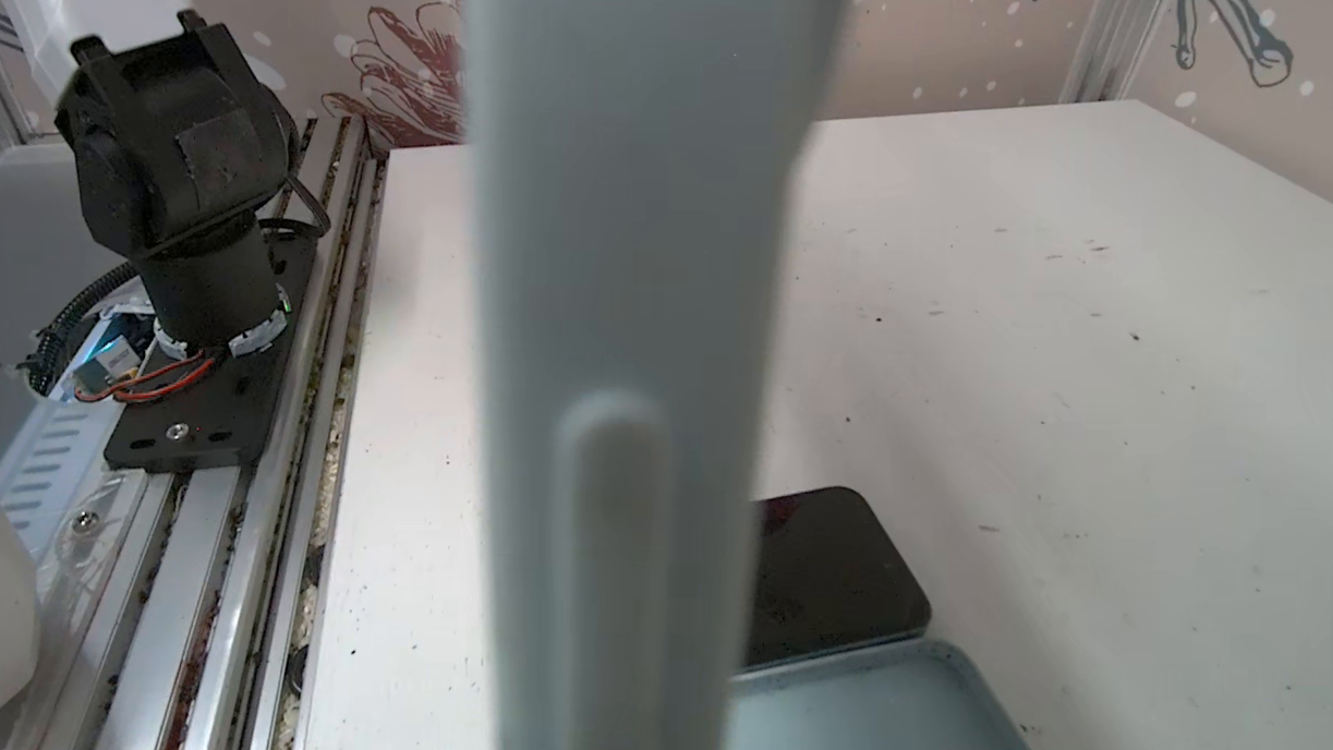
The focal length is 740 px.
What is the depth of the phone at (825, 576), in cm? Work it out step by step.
True size ~ 6.8 cm
Opposite edges: (808, 491), (840, 650)
Size in the image = sqrt((840 - 808)**2 + (650 - 491)**2) = 162 px
Depth = focal length * true size / size in the image = 740 * 6.8 / 162 = 31.1 cm
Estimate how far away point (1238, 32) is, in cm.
62.3
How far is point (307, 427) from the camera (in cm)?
38.5
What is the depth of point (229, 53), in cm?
34.3
